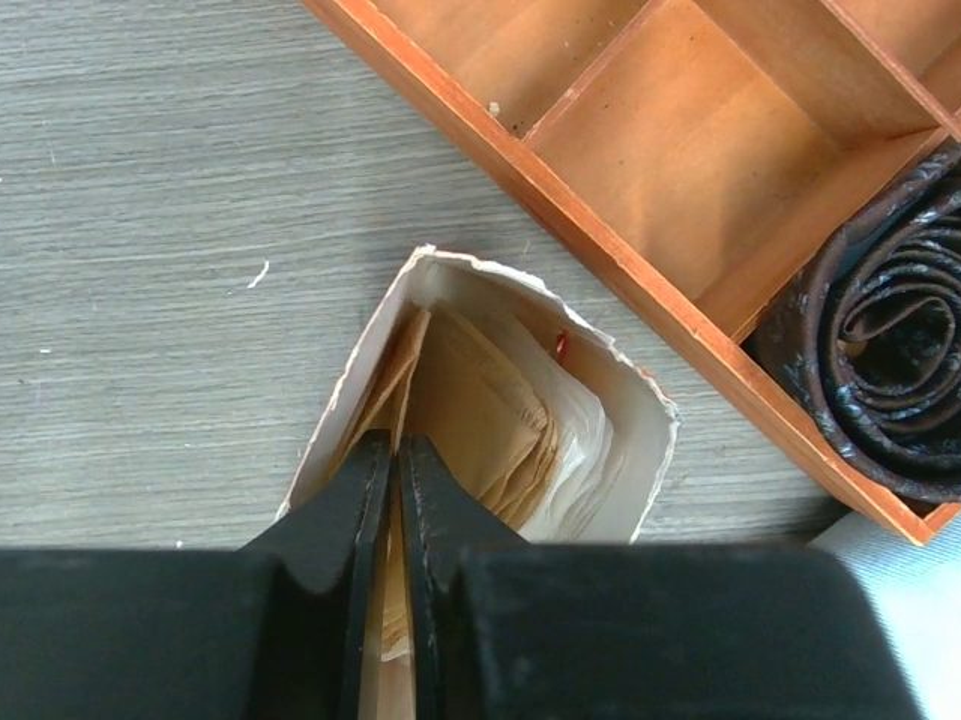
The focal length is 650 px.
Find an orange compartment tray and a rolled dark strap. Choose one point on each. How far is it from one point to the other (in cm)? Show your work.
Orange compartment tray: at (677, 143), depth ≈ 22.4 cm
Rolled dark strap: at (924, 345), depth ≈ 20.6 cm
Difference in the image plane ≈ 10.1 cm
Depth difference = 22.4 - 20.6 = 1.8 cm
Distance = √(difference in the image plane² + depth difference²) = √(10.1² + 1.8²) = 10.3 cm
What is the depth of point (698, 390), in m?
0.24
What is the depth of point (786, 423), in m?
0.20
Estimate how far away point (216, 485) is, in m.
0.25
